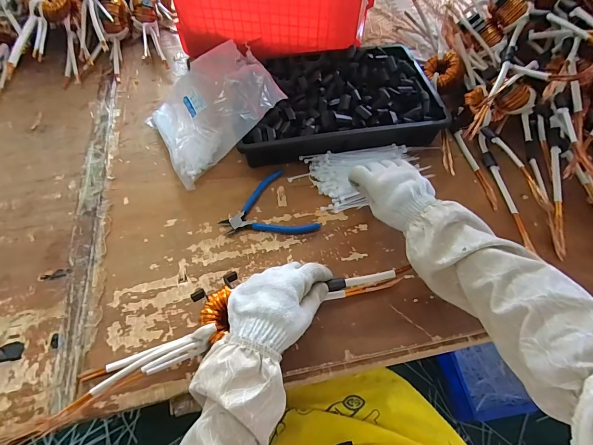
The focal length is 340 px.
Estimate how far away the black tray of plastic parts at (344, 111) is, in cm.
63.9
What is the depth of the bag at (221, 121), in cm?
58.3
